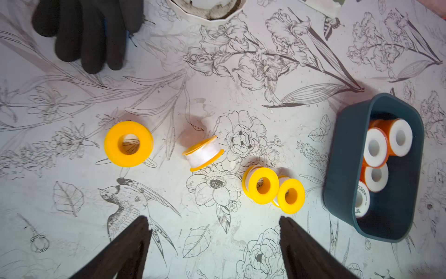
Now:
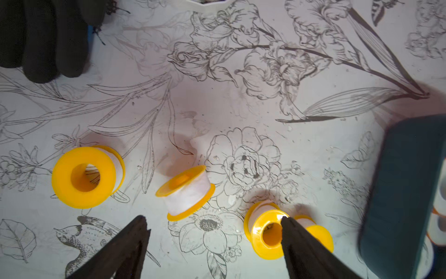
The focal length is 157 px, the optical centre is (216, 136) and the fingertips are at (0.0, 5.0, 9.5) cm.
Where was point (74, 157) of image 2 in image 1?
[120, 129]
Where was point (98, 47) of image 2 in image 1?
[131, 48]
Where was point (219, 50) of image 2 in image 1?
[220, 53]
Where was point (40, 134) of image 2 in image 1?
[87, 114]
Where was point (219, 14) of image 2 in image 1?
[219, 28]
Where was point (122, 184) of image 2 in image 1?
[151, 153]
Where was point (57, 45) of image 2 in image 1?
[105, 46]
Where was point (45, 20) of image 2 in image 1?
[97, 27]
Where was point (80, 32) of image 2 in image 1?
[122, 37]
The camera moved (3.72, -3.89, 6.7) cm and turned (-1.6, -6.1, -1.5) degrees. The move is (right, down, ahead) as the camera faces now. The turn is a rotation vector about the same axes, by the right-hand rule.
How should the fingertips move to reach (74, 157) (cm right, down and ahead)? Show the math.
In image 1: (120, 129)
Lens distortion: small
Without the rotation = (120, 129) rotated by (1.6, 6.1, 1.5) degrees = (142, 123)
Disparity in x = 142 - 74 = 68 px
Pixels from centre = 142 - 216 = -74 px
Depth = (focal length * move right - pixels from centre * move ahead) / disparity = (157 * 3.72 - (-74) * 6.7) / 68 = (584.04 - (-495.8)) / 68 = 1079.84 / 68 = 15.9 cm
Right of the camera = (x - centre x) * depth / focal length = (74 - 216) * 15.9 / 157 = -14.4 cm
Down from the camera = (y - centre y) * depth / focal length = (157 - 136) * 15.9 / 157 = 2.1 cm
From the fingertips = (right, down, depth) - fingertips = (-14.4, 2.1, 15.9) - (0.0, 5.0, 9.5) = (-14.4, -2.9, 6.4) cm
Between the fingers? no
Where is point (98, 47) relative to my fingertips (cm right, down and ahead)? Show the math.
In image 1: (131, 48)
Lens distortion: small
Without the rotation = (131, 48) rotated by (1.6, 6.1, 1.5) degrees = (153, 45)
Disparity in x = 153 - 98 = 55 px
Pixels from centre = 153 - 216 = -63 px
Depth = (focal length * move right - pixels from centre * move ahead) / disparity = (157 * 3.72 - (-63) * 6.7) / 55 = (584.04 - (-422.1)) / 55 = 1006.14 / 55 = 18.3 cm
Right of the camera ≈ -13.7 cm
Down from the camera ≈ -9.7 cm
From the fingertips = (right, down, depth) - fingertips = (-13.7, -9.7, 18.3) - (0.0, 5.0, 9.5) = (-13.7, -14.7, 8.8) cm
Between the fingers? no
